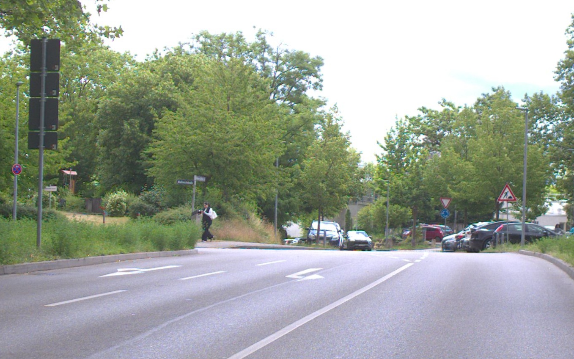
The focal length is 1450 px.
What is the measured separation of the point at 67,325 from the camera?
565 inches

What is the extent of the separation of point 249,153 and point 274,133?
9.92 meters

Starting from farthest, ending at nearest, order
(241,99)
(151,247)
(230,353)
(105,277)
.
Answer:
1. (241,99)
2. (151,247)
3. (105,277)
4. (230,353)

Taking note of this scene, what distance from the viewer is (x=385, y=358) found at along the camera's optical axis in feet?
40.1

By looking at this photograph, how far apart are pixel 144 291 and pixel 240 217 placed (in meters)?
49.3

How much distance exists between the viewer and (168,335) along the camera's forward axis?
13642 mm

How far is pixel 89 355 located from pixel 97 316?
3501 mm

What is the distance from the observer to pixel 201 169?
65.0 meters

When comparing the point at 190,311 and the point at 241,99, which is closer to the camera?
the point at 190,311

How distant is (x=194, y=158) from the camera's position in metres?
64.6

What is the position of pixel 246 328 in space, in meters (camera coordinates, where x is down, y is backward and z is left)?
(1.46, -14.28, 0.39)

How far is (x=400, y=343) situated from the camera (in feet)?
43.3

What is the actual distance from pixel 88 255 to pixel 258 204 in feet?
168

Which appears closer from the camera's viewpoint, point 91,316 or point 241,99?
point 91,316

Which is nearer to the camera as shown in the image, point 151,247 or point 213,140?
point 151,247

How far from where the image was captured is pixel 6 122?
5732 cm

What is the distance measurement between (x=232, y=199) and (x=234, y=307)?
5202 cm

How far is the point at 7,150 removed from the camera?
58648 mm

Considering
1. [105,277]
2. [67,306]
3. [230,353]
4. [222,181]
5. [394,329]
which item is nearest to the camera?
[230,353]

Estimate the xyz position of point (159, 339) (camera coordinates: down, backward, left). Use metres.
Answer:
(1.45, -13.25, 1.17)

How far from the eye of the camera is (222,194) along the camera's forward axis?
69.1 metres

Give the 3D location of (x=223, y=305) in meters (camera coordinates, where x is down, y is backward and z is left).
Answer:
(1.47, -17.10, 0.75)

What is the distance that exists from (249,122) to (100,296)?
49.0 metres
